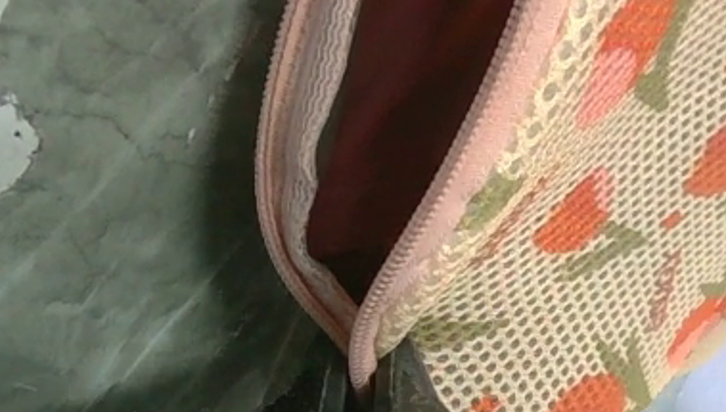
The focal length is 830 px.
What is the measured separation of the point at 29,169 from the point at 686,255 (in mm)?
139

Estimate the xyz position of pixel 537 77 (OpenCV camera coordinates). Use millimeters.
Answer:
(21, -15, 98)

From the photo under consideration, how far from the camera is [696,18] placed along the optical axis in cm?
13.3

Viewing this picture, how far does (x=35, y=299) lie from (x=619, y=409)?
0.435 feet

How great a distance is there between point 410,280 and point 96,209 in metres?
0.043

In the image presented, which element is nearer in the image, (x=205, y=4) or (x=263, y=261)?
(x=205, y=4)

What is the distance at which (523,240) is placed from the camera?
144 mm

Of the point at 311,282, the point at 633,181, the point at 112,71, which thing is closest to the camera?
the point at 112,71

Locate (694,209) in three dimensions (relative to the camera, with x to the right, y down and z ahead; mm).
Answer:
(71, 1, 174)

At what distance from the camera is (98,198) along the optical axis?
11.2 centimetres

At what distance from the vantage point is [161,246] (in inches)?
4.88

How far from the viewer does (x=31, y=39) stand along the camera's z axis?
9.6cm

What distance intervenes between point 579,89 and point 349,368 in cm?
5.1

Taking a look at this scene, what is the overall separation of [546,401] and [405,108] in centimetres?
7.9

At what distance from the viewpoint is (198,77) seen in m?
0.118

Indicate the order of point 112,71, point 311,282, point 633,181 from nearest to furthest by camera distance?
point 112,71 → point 311,282 → point 633,181

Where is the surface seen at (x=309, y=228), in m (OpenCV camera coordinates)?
(-0.008, 0.004, 0.126)

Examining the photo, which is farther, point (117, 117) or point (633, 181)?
point (633, 181)

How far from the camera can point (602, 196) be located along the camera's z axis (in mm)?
151

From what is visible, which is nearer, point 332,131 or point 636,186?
point 332,131

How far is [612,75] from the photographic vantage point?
4.63 inches

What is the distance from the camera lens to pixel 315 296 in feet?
0.421
